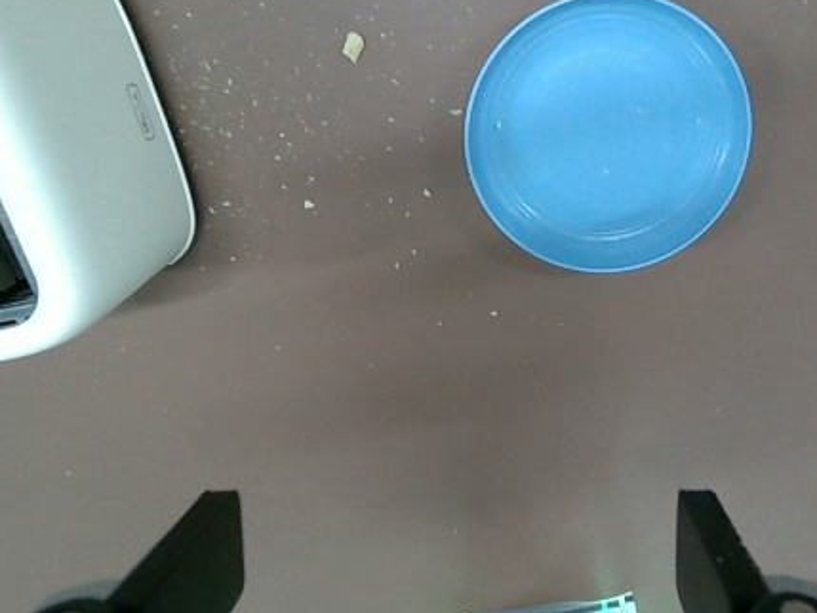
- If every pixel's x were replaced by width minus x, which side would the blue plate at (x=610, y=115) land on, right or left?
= left
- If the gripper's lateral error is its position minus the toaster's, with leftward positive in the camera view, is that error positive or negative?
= negative
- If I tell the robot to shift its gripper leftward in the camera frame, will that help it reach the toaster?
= yes
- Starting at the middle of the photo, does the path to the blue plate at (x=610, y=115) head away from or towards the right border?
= towards
